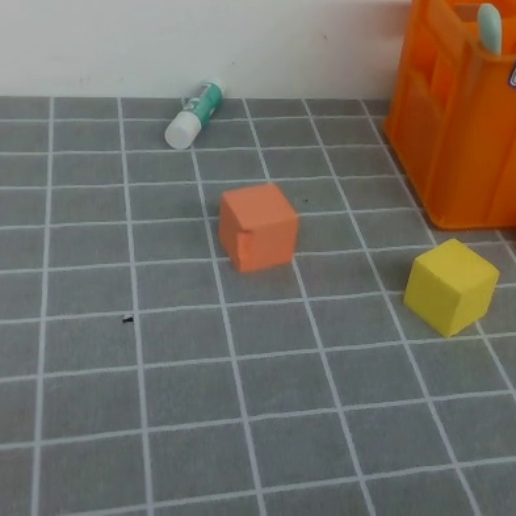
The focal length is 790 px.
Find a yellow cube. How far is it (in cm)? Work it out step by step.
Pixel: (451, 286)
Edge pixels: (423, 317), (477, 254)
Size in the image = √((477 - 423)² + (317 - 254)²) = 83 px
Real size ≈ 4.8 cm
Depth = focal length × real size / size in the image = 790 × 4.8 / 83 = 45.7 cm
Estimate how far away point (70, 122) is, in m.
0.58
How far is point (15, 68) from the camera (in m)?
0.59
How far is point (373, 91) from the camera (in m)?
0.66
